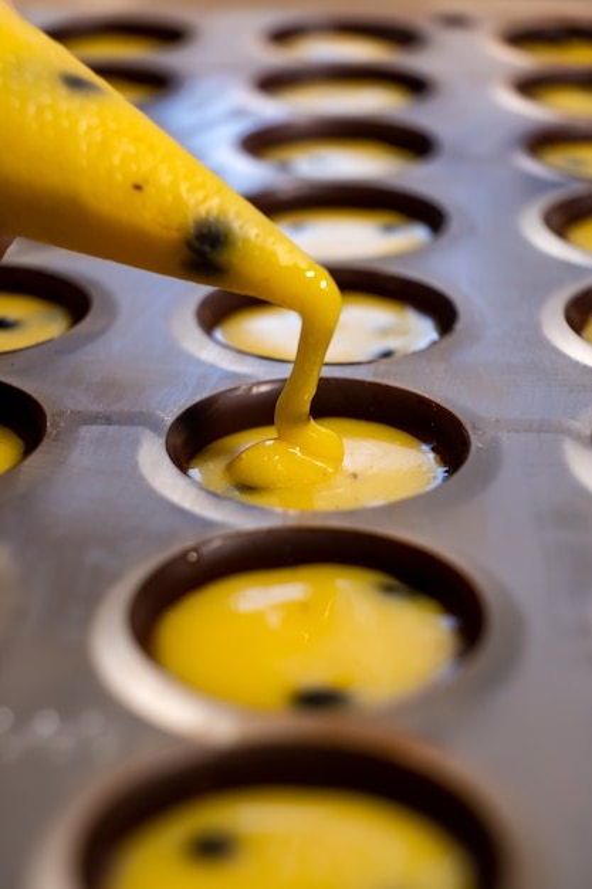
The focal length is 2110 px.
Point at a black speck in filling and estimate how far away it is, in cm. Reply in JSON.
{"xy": [209, 246], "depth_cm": 18.9}
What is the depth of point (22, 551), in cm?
18.6
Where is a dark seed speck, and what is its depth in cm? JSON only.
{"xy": [320, 697], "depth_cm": 17.1}
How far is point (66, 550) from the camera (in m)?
0.187
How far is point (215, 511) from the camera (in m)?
0.192
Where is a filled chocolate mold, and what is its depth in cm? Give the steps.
Location: (358, 330)
Endpoints: (202, 327), (455, 313)
Span in the image = √((455 − 202)² + (327 − 313)²) = 253 px
True span ≈ 2.9 cm
Depth = focal length × true span ÷ span in the image = 2110 × 2.9 ÷ 253 = 24.2 cm
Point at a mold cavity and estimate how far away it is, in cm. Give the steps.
Location: (307, 619)
Endpoints: (131, 617), (483, 619)
Span in the image = √((483 − 131)² + (619 − 617)²) = 352 px
True span ≈ 3.0 cm
Depth = focal length × true span ÷ span in the image = 2110 × 3.0 ÷ 352 = 18.0 cm
